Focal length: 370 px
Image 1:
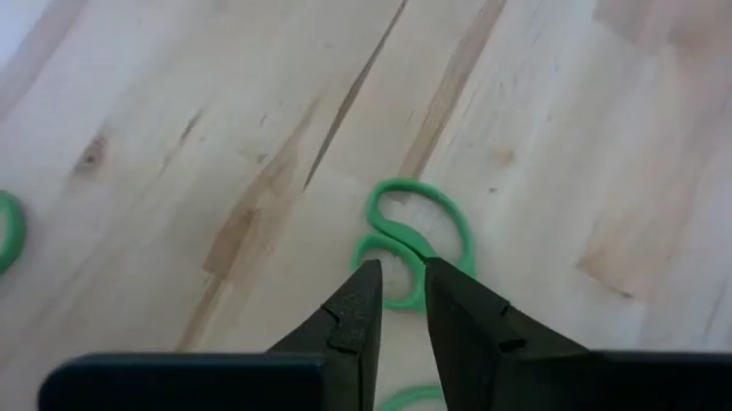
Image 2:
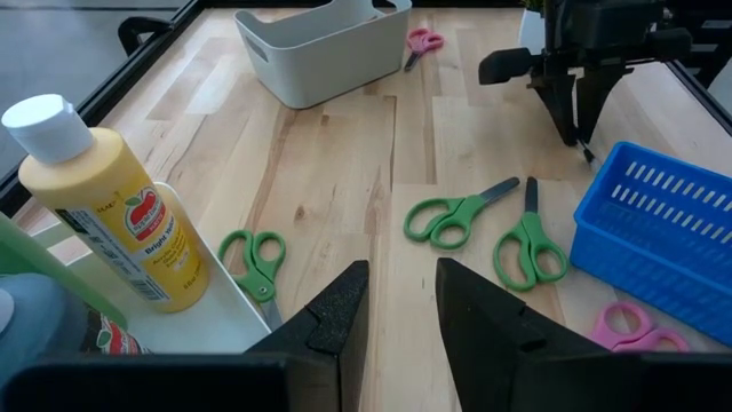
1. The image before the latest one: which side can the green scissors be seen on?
Left
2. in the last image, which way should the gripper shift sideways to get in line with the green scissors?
Right
